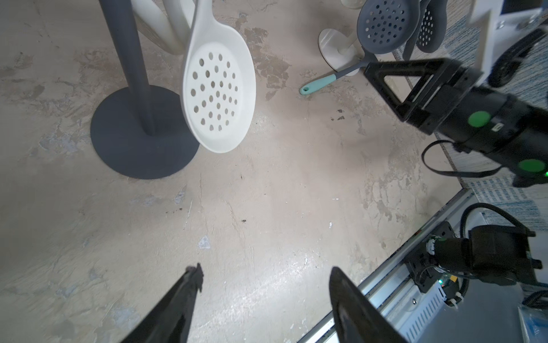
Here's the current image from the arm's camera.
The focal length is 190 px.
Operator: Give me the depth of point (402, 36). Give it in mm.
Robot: About 367 millimeters.
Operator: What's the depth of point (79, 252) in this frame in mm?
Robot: About 217 millimeters.
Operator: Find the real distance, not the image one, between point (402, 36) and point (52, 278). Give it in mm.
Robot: About 621 millimeters.
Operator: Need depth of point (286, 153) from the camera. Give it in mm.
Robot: About 357 millimeters.
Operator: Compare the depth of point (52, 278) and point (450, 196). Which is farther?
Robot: Point (450, 196).
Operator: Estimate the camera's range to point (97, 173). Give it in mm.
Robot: About 242 millimeters.
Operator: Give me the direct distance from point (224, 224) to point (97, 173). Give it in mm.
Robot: About 173 millimeters.
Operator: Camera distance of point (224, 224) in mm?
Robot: About 283 millimeters.
